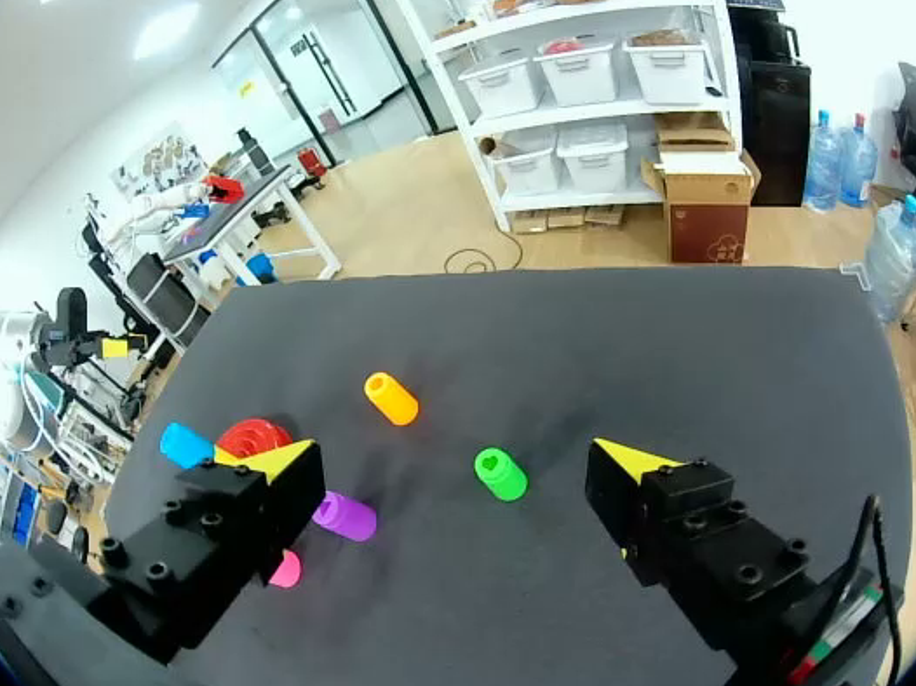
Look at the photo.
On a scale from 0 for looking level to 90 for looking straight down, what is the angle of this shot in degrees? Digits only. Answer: 45
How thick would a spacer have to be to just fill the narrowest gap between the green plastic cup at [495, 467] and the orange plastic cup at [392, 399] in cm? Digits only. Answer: 11.4
